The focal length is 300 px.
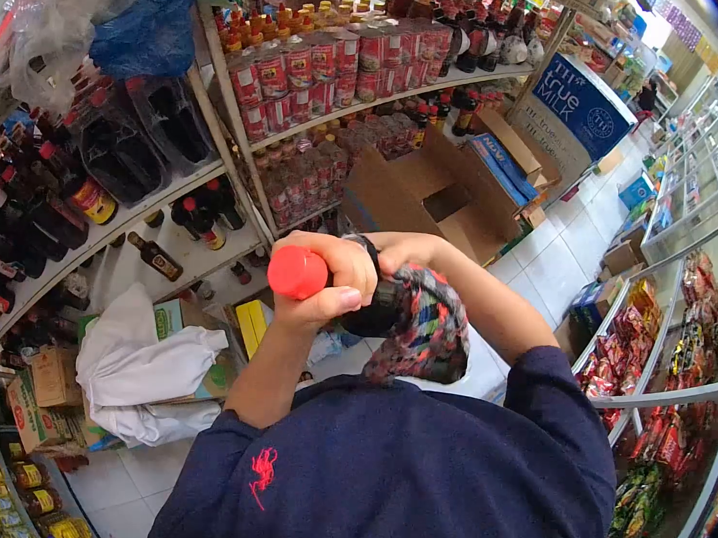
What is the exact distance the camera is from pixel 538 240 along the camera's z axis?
151.3 centimetres

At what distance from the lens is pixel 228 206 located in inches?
32.10

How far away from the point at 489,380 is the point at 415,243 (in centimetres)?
23.7

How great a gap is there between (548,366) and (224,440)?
1.167 feet

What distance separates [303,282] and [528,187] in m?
0.919

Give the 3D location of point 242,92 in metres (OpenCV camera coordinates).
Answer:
(-0.194, -0.308, 0.418)

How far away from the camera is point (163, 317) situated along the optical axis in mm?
585

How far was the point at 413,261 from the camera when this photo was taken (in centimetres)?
26.3

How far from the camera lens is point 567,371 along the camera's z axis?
261 mm

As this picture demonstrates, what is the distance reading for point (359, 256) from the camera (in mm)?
201

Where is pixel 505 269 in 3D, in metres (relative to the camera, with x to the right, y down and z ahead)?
(0.792, 0.001, 1.469)

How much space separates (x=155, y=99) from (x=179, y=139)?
0.105 meters

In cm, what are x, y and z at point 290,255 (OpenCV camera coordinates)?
(-3.8, -0.8, 16.4)

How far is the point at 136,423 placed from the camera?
463mm

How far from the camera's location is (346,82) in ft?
1.730

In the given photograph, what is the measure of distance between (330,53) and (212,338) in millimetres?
671

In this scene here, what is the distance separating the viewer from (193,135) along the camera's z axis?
45.1 cm
